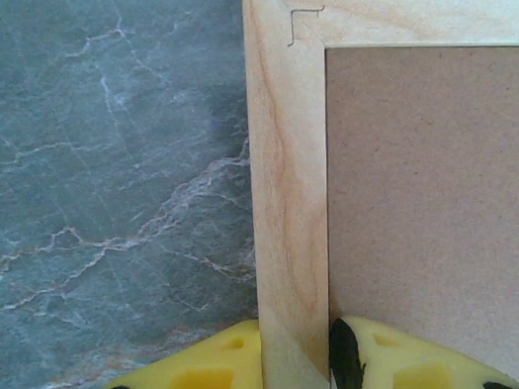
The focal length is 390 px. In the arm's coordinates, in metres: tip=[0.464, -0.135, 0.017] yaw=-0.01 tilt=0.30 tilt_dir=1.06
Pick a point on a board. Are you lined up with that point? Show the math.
Board: at (475, 216)
Where the gripper would land: (316, 341)
Offset right in the picture ≈ 0.037 m
Offset up in the picture ≈ 0.030 m
Picture right, in the arm's axes = (cos(yaw), sin(yaw)) = (cos(-0.01), sin(-0.01)) = (1.000, -0.010)
Picture up, in the arm's axes = (-sin(yaw), cos(yaw)) = (0.010, 1.000)
Move = offset right × picture right + offset up × picture up = 0.037 × (1.000, -0.010) + 0.030 × (0.010, 1.000) = (0.037, 0.030) m
Target = tip + move = (0.464, -0.135) + (0.037, 0.030) = (0.501, -0.105) m
Length of the move = √(0.037² + 0.030²) = 0.048 m
Lined up (within 0.02 m)? 0.048 ≥ 0.02, so no
